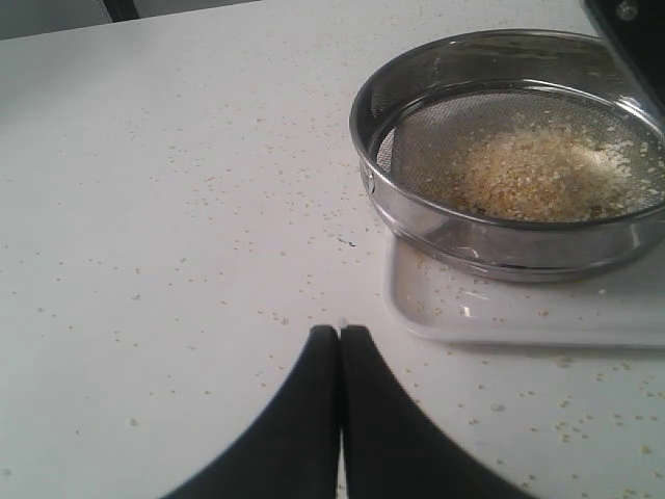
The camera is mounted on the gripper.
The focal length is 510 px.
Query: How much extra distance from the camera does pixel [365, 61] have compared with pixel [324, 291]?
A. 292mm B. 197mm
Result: B. 197mm
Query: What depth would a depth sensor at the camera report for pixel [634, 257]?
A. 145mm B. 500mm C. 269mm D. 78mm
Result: C. 269mm
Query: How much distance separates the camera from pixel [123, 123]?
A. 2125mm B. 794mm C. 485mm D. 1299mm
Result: C. 485mm
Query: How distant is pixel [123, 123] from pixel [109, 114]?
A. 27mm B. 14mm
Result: A. 27mm
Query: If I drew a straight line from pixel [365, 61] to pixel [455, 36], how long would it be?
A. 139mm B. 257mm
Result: A. 139mm
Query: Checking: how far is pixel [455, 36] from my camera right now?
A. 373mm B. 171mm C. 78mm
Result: A. 373mm
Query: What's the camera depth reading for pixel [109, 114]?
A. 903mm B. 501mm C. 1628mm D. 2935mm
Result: B. 501mm
